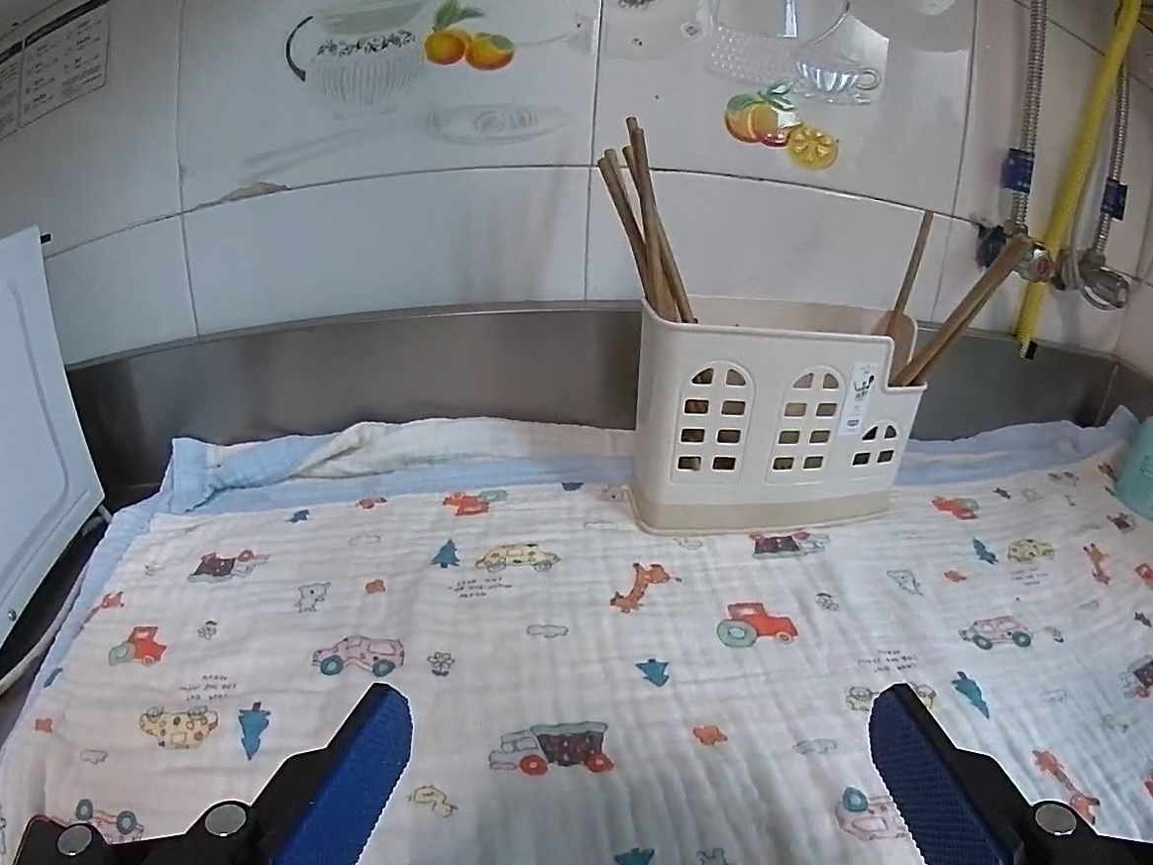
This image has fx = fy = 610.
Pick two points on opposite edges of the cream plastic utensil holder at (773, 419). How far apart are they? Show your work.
Physical size: about 15.5 cm
Edge pixels: (772, 529), (786, 302)
Size in pixels = sqrt((786 - 772)^2 + (529 - 302)^2) = 227 px
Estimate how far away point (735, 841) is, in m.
0.23
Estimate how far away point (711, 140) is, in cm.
39.8
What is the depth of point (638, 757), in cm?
25.9
